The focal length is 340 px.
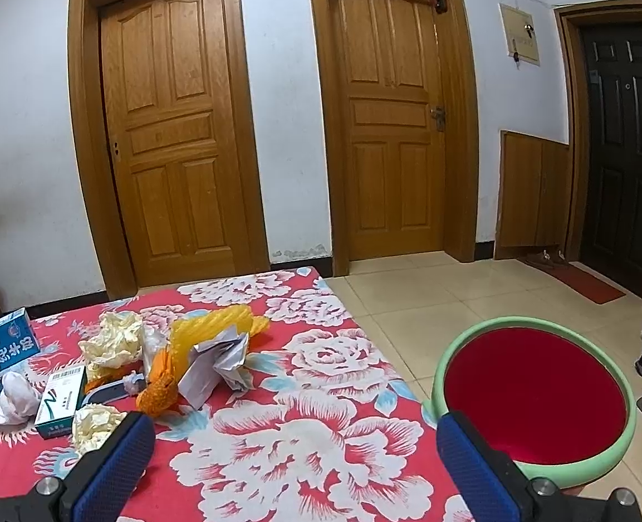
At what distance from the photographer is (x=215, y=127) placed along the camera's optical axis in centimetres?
179.5

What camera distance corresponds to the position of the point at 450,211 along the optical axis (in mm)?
2229

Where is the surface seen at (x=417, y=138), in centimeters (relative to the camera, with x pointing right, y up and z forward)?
(63.0, 81.4, 208.2)

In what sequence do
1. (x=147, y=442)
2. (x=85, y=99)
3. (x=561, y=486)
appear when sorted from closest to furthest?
(x=147, y=442)
(x=561, y=486)
(x=85, y=99)

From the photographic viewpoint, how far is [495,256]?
219.6cm

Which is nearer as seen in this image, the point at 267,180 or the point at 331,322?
the point at 331,322

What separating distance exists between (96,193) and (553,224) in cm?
305.4

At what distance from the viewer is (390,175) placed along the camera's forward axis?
212.1cm

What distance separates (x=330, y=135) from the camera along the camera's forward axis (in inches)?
68.82

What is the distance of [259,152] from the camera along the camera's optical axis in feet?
5.569

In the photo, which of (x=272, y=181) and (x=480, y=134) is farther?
(x=480, y=134)

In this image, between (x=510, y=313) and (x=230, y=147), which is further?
(x=230, y=147)

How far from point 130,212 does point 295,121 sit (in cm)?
113.9

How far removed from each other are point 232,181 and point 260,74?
25.58 inches

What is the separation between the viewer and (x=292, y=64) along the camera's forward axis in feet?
5.179

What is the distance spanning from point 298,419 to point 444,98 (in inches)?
90.48

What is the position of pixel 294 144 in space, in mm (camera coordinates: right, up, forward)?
(-127, 617, 1719)

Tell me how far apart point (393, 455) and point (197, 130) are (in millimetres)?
1977

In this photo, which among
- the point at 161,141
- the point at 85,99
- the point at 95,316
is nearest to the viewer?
the point at 95,316

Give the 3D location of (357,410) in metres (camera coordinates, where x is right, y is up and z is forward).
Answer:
(0.031, -0.118, 0.254)

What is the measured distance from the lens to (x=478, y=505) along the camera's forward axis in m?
0.068

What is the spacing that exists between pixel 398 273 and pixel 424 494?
187.8 cm

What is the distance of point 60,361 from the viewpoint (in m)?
0.331
